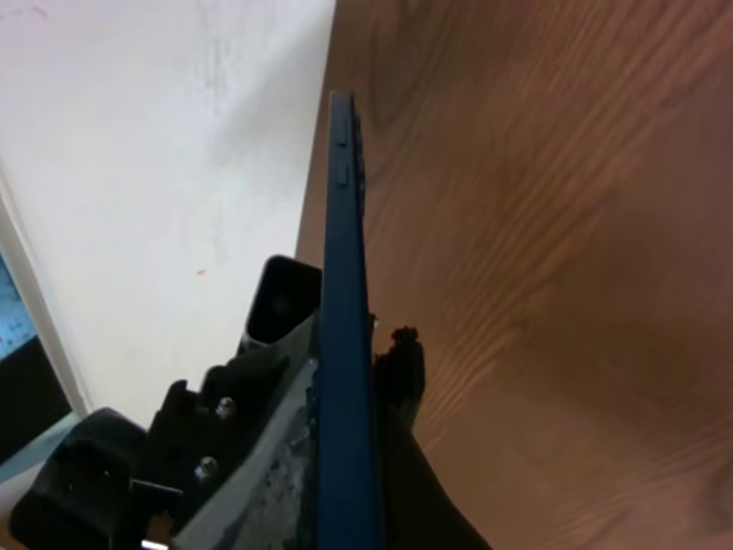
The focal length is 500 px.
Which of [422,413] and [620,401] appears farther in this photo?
[422,413]

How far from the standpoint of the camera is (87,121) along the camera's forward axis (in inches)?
16.41

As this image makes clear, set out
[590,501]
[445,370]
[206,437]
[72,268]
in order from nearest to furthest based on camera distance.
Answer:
[206,437] < [72,268] < [590,501] < [445,370]

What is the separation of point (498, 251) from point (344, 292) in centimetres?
42.5

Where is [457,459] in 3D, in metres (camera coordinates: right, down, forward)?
(0.124, 0.254, 0.692)

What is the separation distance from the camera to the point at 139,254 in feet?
1.827

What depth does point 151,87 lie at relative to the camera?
1.441ft

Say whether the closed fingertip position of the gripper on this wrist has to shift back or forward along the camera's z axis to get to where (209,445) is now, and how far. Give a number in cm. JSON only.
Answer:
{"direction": "forward", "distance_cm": 7.4}

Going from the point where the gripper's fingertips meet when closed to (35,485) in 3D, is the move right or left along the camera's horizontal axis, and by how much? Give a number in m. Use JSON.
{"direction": "left", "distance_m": 0.142}

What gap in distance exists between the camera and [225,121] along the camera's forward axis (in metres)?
0.524

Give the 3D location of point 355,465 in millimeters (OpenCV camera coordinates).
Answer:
(-2, 28, 73)

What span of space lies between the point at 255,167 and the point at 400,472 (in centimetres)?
57.1

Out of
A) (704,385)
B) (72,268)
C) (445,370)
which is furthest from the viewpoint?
(445,370)

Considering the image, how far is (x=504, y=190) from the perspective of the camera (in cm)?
46.8

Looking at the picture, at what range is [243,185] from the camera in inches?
23.81

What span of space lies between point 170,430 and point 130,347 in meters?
0.536

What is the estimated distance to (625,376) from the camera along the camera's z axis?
451mm

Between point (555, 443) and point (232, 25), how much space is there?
21.19 inches

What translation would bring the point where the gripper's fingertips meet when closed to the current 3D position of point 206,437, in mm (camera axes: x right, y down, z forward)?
(-50, 23, 76)

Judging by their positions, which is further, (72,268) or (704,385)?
(72,268)

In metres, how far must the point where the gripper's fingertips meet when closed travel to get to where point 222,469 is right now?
0.082

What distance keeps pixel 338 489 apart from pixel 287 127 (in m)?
0.570

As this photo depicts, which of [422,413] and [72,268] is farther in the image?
[422,413]

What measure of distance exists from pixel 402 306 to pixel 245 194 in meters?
0.247

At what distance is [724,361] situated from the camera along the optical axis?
15.15 inches

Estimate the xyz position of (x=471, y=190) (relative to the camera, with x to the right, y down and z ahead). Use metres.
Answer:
(0.103, -0.084, 0.497)

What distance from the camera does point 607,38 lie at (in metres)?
0.357
